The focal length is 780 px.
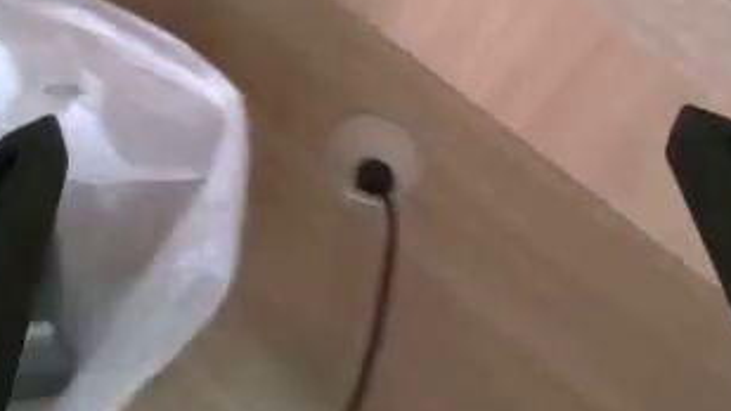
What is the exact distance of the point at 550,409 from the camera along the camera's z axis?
1.382 feet

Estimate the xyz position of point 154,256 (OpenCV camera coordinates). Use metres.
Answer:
(-0.098, 0.023, 0.354)

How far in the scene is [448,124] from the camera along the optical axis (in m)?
0.478

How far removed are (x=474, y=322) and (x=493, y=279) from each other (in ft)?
0.094

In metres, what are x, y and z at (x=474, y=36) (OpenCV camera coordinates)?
(0.061, -0.098, 0.448)

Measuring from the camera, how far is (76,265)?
37.5 cm

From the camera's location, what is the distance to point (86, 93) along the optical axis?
1.022 feet

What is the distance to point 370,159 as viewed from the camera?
45.4 cm

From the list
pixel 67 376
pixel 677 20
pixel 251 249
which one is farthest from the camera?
pixel 251 249

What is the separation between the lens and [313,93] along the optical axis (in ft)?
1.517

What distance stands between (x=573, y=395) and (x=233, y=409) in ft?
0.601

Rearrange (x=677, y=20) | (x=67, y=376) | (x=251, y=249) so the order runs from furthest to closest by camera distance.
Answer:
(x=251, y=249), (x=67, y=376), (x=677, y=20)

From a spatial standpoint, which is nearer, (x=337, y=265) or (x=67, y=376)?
(x=67, y=376)

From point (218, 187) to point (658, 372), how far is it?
271 mm

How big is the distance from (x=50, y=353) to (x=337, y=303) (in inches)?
5.77

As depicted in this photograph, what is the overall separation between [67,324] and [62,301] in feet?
0.052

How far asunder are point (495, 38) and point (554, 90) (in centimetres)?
4.5

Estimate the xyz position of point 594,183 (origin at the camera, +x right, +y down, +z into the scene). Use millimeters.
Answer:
(137, -14, 479)

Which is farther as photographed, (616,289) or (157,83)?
(616,289)

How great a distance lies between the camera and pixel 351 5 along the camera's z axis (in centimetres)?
48.5

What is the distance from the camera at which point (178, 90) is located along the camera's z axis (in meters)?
0.335

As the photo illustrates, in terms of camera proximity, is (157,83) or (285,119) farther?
(285,119)

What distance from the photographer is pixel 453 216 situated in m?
0.454
